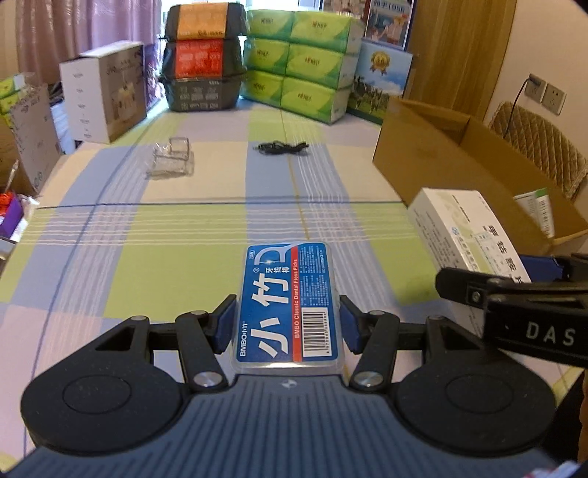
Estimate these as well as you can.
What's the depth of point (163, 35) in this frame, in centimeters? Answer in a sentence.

From where the picture was taken, point (163, 35) is about 42.8 centimeters away.

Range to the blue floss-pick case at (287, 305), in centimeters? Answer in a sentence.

From the lens, the blue floss-pick case at (287, 305) is about 13.2 centimeters away.

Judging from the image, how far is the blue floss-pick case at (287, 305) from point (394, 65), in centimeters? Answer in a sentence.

The distance of the blue floss-pick case at (287, 305) from point (394, 65) is about 61.6 centimeters.

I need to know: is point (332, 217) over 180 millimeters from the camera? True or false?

True.

